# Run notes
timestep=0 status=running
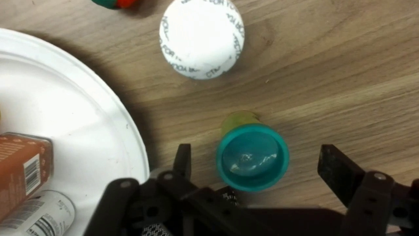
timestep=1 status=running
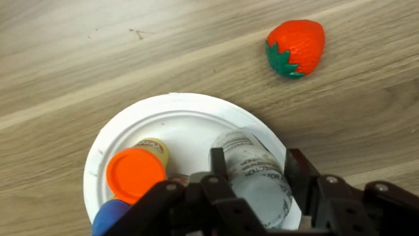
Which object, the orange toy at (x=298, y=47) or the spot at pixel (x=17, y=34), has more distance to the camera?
The spot at pixel (x=17, y=34).
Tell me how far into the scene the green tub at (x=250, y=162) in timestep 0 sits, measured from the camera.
Approximately 7.0 inches.
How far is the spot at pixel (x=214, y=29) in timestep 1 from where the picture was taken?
Approximately 10.1 inches.
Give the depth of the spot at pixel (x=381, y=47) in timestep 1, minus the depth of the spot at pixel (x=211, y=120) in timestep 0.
1.4 inches.
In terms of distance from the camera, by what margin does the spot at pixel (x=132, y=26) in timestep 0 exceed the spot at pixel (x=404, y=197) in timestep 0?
Approximately 3.0 inches.
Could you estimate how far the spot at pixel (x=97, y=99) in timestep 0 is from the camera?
Approximately 7.2 inches.
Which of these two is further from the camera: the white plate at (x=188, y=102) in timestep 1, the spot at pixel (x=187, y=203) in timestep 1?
The white plate at (x=188, y=102) in timestep 1.
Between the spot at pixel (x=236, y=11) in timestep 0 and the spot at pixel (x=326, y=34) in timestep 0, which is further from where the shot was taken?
The spot at pixel (x=326, y=34) in timestep 0.
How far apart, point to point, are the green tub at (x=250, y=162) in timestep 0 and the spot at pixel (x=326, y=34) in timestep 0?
Approximately 4.6 inches.
